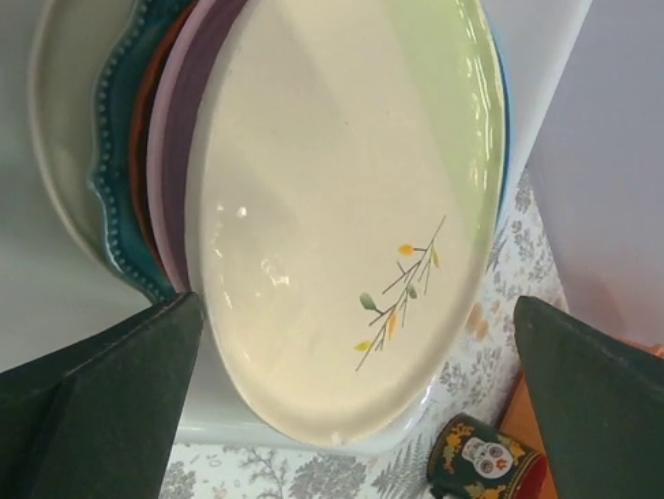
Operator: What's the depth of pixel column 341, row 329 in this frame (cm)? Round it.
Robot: About 22 centimetres
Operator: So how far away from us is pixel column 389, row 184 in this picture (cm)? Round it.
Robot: About 23 centimetres
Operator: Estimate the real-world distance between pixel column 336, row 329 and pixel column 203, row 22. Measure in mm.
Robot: About 124 millimetres
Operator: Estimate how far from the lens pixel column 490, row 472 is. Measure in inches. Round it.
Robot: About 24 inches
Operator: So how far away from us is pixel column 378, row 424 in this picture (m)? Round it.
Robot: About 0.25 metres
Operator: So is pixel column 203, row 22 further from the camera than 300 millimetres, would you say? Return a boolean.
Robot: False
